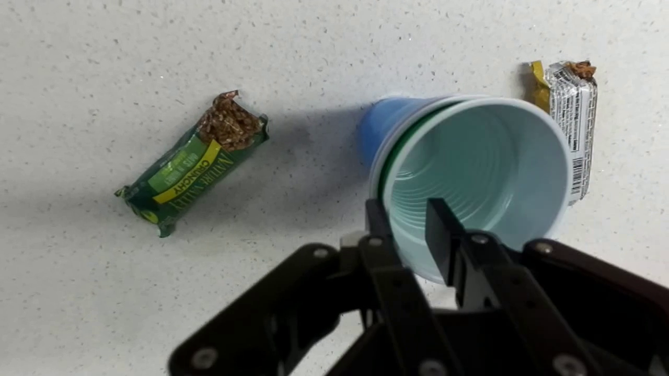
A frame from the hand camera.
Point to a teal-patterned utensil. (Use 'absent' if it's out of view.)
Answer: absent
Give me the depth of the green-wrapped bar located at (194, 169). [cm] Tell me briefly. (Use 'absent' if it's out of view.)
Answer: About 27.4 centimeters from the camera.
Give the pixel coordinates of the silver-and-yellow wrapped bar. (Use 'absent' if it's out of view.)
Answer: (573, 122)
